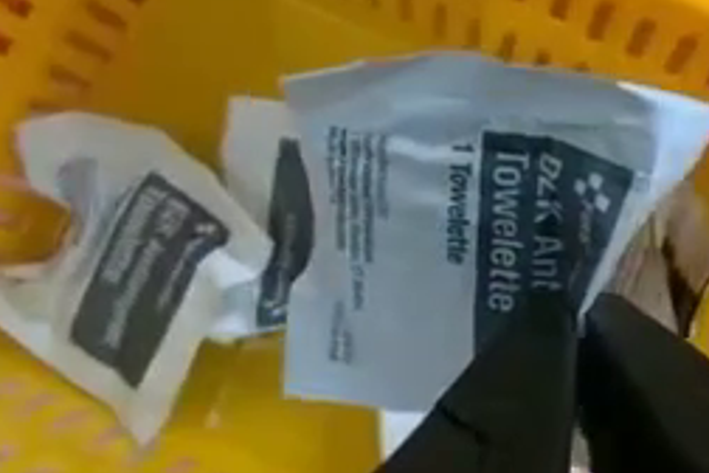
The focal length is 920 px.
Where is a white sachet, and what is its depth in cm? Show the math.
Position in the image: (139, 291)
Edges: (35, 354), (194, 160)
Size in pixels = sqrt((194 - 35)^2 + (354 - 160)^2) = 251 px
Actual size ≈ 4.6 cm
Distance from the camera = focal length * actual size / size in pixels = 920 * 4.6 / 251 = 16.9 cm
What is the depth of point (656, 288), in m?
0.169
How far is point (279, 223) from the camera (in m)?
0.168
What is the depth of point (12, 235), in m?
0.168
